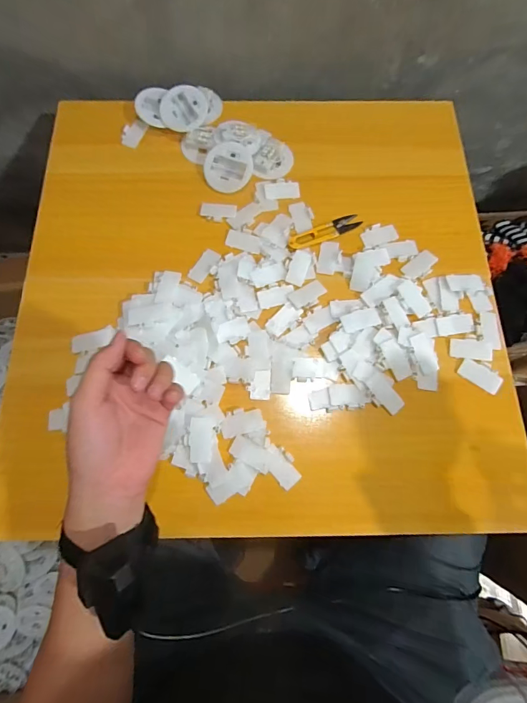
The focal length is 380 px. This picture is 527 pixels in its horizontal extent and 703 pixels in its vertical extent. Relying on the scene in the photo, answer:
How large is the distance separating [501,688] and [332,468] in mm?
479

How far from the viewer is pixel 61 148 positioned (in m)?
0.51

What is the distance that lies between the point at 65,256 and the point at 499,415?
0.56 metres

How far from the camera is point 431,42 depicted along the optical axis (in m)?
0.53

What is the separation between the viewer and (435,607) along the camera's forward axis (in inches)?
16.71

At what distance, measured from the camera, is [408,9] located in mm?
489

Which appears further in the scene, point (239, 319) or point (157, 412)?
point (239, 319)

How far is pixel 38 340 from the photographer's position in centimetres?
45.1

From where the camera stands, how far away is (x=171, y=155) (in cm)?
52.8

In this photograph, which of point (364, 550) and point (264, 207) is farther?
point (264, 207)

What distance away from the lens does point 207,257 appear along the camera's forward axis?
1.590 ft

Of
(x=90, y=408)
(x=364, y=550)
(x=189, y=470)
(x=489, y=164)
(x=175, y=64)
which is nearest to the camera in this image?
(x=90, y=408)

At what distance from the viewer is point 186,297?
464 millimetres

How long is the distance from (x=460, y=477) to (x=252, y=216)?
401 millimetres

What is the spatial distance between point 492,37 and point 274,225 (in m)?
0.43

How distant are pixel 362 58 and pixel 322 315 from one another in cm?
41.9

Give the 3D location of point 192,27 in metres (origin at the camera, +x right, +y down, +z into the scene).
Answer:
(-0.102, -0.462, 0.517)

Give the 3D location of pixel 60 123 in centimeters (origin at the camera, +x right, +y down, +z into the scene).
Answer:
(-29.7, -33.4, 52.9)

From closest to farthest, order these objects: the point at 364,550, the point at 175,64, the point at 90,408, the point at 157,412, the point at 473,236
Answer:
the point at 90,408 → the point at 157,412 → the point at 364,550 → the point at 473,236 → the point at 175,64

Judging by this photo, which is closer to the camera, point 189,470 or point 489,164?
point 189,470

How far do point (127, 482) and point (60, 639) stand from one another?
0.13 m

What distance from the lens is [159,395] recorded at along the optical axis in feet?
0.97

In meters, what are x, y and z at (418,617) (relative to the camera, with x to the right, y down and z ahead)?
(0.167, 0.287, 0.425)
